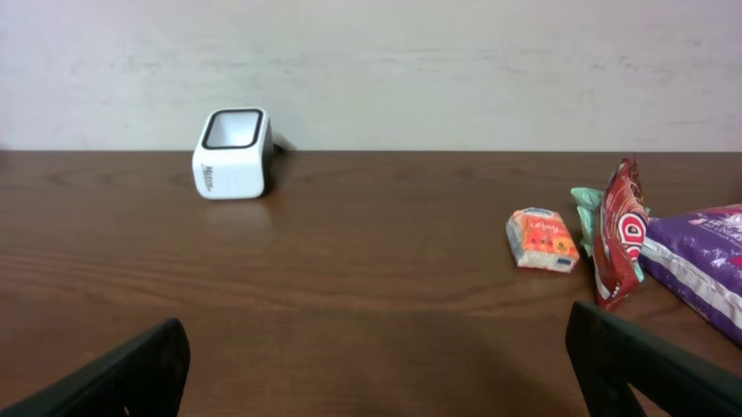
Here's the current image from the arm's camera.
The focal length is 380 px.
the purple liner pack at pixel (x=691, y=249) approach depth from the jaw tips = 19.3 cm
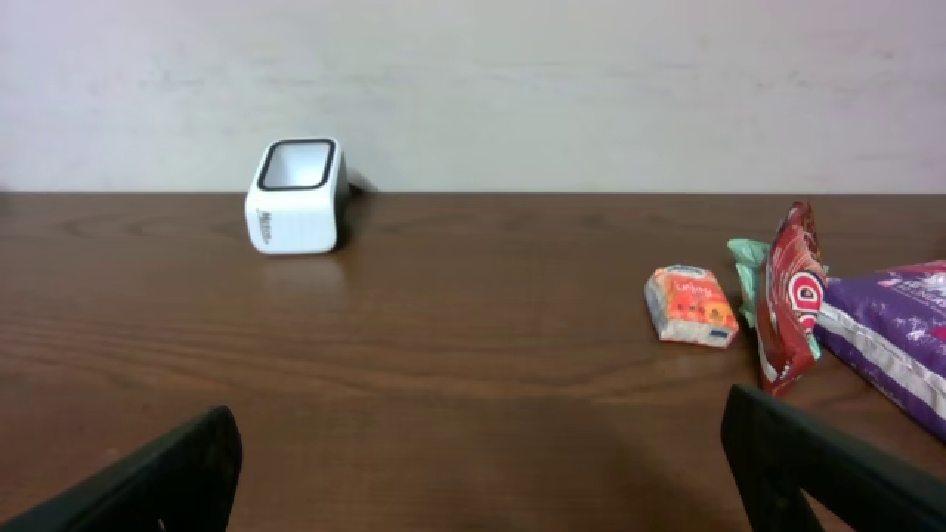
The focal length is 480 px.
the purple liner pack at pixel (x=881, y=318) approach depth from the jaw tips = 19.3 cm
